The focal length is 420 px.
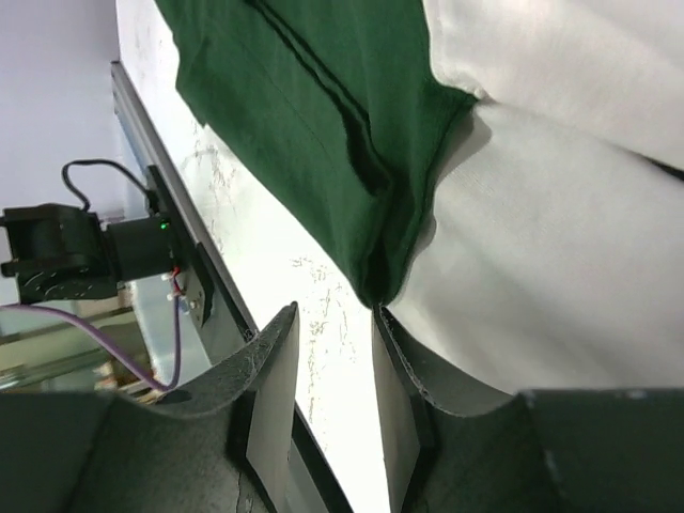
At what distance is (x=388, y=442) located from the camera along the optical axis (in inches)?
4.07

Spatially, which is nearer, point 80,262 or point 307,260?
point 307,260

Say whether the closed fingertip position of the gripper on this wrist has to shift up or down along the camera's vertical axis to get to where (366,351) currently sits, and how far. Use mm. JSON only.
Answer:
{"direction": "down", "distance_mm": 25}

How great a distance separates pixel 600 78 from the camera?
3.81 inches

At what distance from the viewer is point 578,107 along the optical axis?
0.102 meters

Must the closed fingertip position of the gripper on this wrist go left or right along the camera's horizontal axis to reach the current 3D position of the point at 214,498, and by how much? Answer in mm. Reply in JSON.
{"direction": "left", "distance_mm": 16}

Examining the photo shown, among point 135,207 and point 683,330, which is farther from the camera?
point 135,207

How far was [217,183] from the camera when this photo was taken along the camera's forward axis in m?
0.331

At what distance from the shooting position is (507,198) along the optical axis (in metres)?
0.124

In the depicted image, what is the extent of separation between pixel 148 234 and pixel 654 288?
42.2cm

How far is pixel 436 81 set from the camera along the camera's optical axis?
116mm

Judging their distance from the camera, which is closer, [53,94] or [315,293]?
[315,293]

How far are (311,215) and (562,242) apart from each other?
11.0 cm

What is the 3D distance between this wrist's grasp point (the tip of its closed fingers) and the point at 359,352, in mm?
67

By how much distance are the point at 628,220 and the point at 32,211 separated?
43.8cm

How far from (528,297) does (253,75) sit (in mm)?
167

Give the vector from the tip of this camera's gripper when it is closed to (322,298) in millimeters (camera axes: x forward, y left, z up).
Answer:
(81, 8, -2)

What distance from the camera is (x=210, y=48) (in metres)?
0.244

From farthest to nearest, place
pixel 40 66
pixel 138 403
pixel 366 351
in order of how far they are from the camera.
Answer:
pixel 40 66, pixel 366 351, pixel 138 403

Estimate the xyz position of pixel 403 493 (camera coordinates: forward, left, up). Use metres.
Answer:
(0.079, -0.012, -0.045)

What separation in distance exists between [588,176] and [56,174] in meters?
0.767

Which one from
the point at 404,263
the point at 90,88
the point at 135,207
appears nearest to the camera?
the point at 404,263

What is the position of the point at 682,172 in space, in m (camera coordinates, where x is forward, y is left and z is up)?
(0.089, -0.073, 0.018)

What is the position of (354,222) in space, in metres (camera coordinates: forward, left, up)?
(0.150, -0.005, 0.012)

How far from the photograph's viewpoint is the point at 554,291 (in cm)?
11.8

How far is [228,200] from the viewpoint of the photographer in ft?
1.043

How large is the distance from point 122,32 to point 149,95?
112 mm
